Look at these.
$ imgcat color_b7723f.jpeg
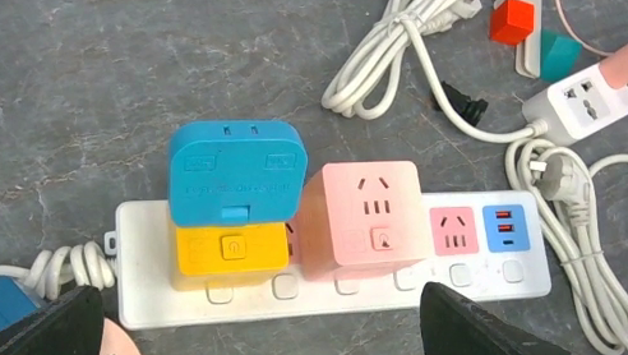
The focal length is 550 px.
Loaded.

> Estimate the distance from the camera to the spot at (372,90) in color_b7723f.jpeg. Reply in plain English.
16.7 in.
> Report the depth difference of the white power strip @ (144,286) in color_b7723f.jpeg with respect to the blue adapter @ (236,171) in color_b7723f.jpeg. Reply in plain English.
About 2.5 in.
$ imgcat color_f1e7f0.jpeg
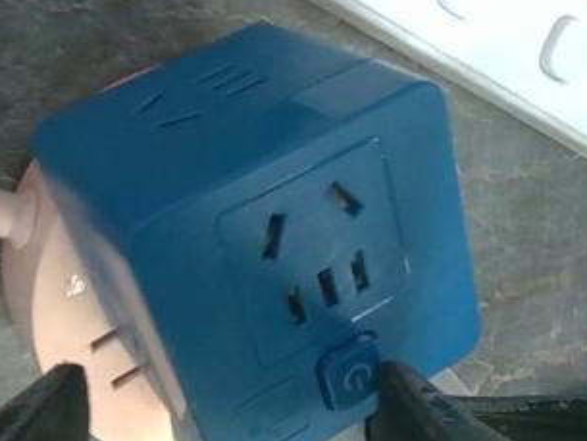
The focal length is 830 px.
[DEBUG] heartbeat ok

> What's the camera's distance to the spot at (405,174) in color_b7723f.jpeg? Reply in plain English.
12.9 in or so.
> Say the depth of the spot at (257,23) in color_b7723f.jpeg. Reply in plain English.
Its depth is about 17.0 in.
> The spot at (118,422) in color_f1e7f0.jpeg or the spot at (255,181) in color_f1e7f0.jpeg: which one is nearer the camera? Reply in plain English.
That would be the spot at (255,181) in color_f1e7f0.jpeg.
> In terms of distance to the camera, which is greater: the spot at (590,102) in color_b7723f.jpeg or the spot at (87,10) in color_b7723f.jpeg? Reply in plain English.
The spot at (590,102) in color_b7723f.jpeg is deeper.
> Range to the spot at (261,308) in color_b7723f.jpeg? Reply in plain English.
Somewhere near 13.3 in.
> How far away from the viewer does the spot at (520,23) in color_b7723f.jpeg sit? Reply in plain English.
Depth: 18.7 in.
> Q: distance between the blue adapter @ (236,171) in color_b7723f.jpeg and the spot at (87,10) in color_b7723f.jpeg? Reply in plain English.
My estimate is 8.7 in.
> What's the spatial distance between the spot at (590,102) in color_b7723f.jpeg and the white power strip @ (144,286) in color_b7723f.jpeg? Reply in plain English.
Looks like 14.6 in.
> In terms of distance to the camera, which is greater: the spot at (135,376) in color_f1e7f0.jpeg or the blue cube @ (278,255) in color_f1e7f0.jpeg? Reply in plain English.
the spot at (135,376) in color_f1e7f0.jpeg
